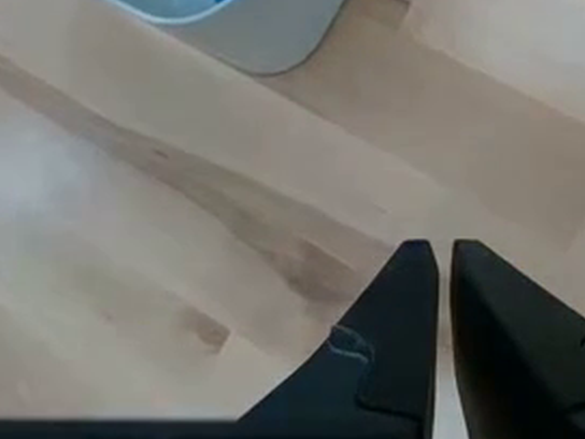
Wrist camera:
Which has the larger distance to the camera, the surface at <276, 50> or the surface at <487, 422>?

surface at <276, 50>

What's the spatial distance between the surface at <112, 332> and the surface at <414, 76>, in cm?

15.5

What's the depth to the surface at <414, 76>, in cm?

26.3

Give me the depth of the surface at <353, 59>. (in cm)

27.2

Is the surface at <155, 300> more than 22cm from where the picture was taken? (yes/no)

Yes.

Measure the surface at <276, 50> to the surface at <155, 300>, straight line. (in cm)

10.9

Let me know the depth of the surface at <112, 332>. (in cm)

29.2

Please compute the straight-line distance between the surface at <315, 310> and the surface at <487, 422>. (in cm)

18.4

